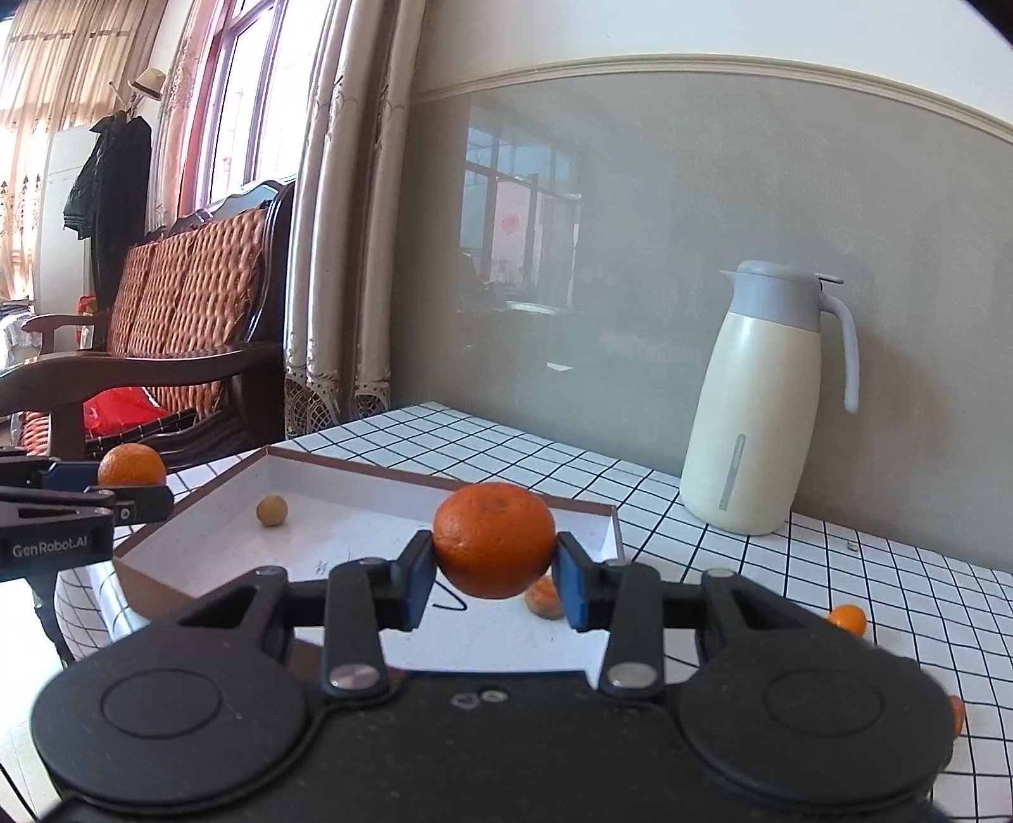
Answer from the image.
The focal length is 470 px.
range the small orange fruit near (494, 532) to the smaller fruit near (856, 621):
13 inches
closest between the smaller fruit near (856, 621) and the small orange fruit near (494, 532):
The small orange fruit
